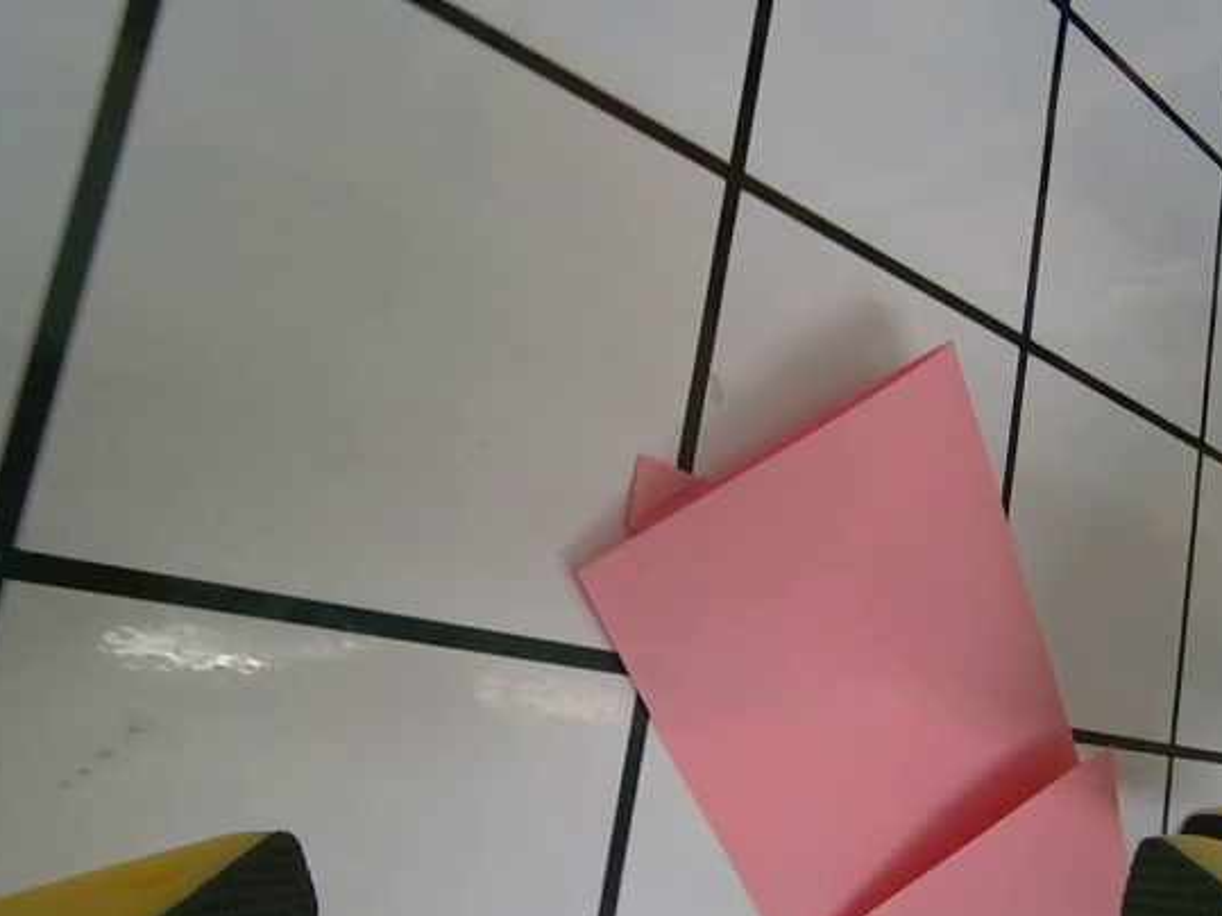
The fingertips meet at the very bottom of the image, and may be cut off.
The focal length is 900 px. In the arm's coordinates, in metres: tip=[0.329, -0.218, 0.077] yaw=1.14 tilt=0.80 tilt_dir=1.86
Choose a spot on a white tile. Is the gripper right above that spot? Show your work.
White tile: pixel (384, 345)
Spot straight below the gripper: (464, 769)
Offset right in the picture: about -0.014 m
Offset up in the picture: about 0.067 m
Picture right, in the arm's axes = (cos(yaw), sin(yaw)) = (cos(1.14), sin(1.14)) = (0.418, 0.909)
Picture up, in the arm's axes = (-sin(yaw), cos(yaw)) = (-0.909, 0.418)
Move = offset right * picture right + offset up * picture up = -0.014 * (0.418, 0.909) + 0.067 * (-0.909, 0.418) = (-0.067, 0.015) m
New position = tip + move = (0.329, -0.218) + (-0.067, 0.015) = (0.262, -0.203) m
Distance to move = sqrt((-0.067)^2 + 0.015^2) = 0.069 m
Lined up (within 0.02 m)? 0.069 >= 0.02, so no
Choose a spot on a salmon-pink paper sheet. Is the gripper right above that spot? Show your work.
Salmon-pink paper sheet: pixel (817, 617)
Spot straight below the gripper: (464, 769)
Offset right in the picture: about 0.074 m
Offset up in the picture: about 0.023 m
Picture right, in the arm's axes = (cos(yaw), sin(yaw)) = (cos(1.14), sin(1.14)) = (0.418, 0.909)
Picture up, in the arm's axes = (-sin(yaw), cos(yaw)) = (-0.909, 0.418)
Move = offset right * picture right + offset up * picture up = 0.074 * (0.418, 0.909) + 0.023 * (-0.909, 0.418) = (0.010, 0.077) m
New position = tip + move = (0.329, -0.218) + (0.010, 0.077) = (0.339, -0.141) m
Distance to move = sqrt(0.010^2 + 0.077^2) = 0.078 m
Lined up (within 0.02 m)? 0.078 >= 0.02, so no
